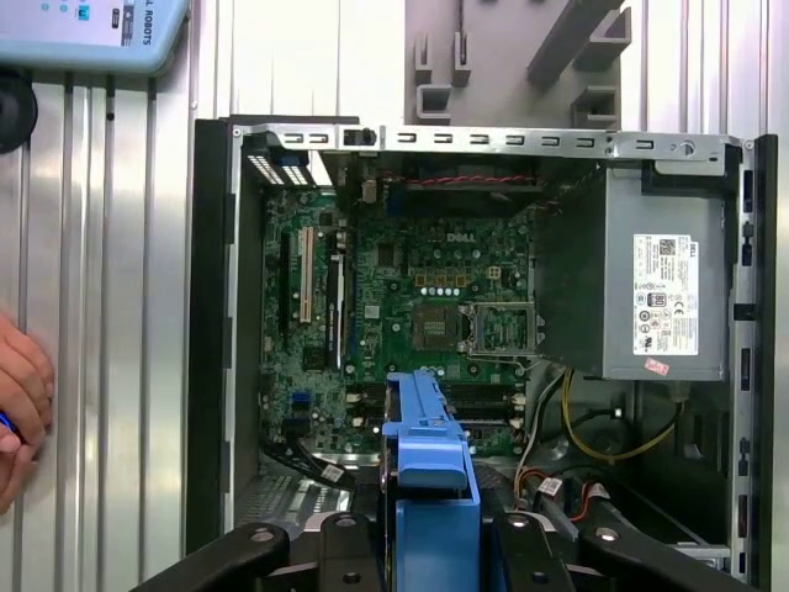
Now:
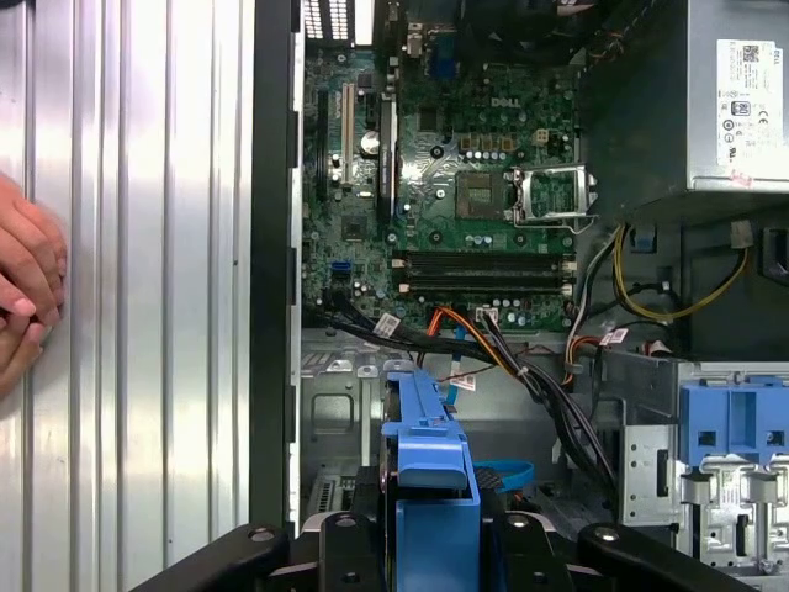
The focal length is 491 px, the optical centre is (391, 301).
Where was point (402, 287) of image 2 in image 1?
[356, 422]
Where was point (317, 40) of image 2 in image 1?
[278, 184]
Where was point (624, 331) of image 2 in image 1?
[559, 482]
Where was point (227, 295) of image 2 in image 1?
hidden
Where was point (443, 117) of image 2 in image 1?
[400, 253]
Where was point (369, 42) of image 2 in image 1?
[330, 184]
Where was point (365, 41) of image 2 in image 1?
[326, 183]
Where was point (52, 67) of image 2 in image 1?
[43, 205]
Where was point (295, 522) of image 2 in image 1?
out of view
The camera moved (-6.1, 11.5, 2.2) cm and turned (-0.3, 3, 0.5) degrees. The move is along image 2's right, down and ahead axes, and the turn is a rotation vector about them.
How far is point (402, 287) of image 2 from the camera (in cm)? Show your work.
In image 1: (356, 422)
Lens distortion: small
With the camera's turn undone = (356, 422) rotated by (0.3, -3, -0.5) degrees = (331, 420)
Disparity in y = 420 − 287 = 133 px
Pixels from centre = 420 − 301 = 119 px
Depth = (focal length × move down − pixels from centre × move ahead) / disparity = (491 × 11.5 − 119 × 2.2) / 133 = (5646.5 − 261.8) / 133 = 5384.7 / 133 = 40.5 cm
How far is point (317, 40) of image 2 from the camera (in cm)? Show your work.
In image 1: (278, 184)
Lens distortion: small
With the camera's turn undone = (278, 184) rotated by (0.3, -3, -0.5) degrees = (249, 181)
Disparity in y = 181 − 40 = 141 px
Pixels from centre = 181 − 301 = -120 px
Depth = (focal length × move down − pixels from centre × move ahead) / disparity = (491 × 11.5 − (-120) × 2.2) / 141 = (5646.5 − (-264)) / 141 = 5910.5 / 141 = 41.9 cm
